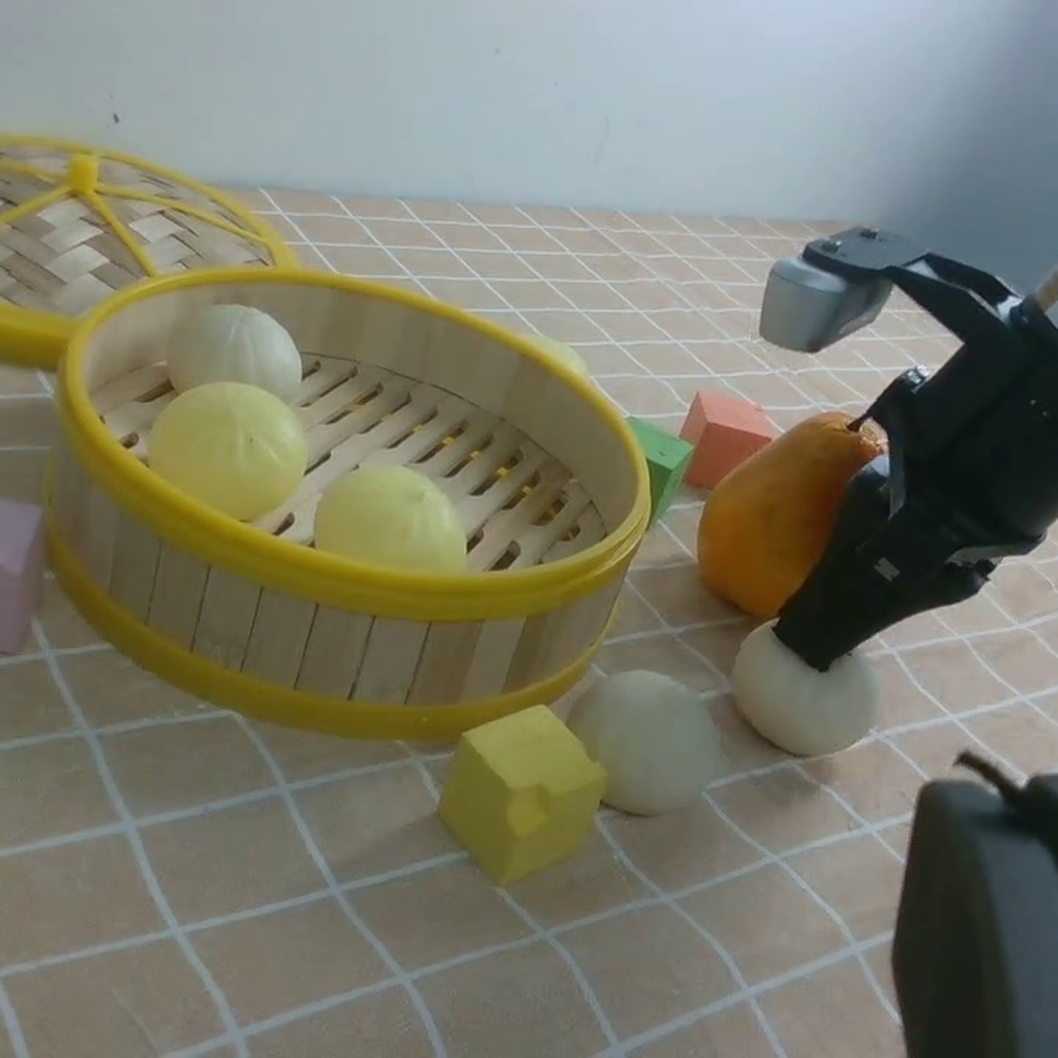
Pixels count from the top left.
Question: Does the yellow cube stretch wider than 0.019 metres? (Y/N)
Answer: Y.

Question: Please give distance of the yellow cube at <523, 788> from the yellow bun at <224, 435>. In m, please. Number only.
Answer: 0.166

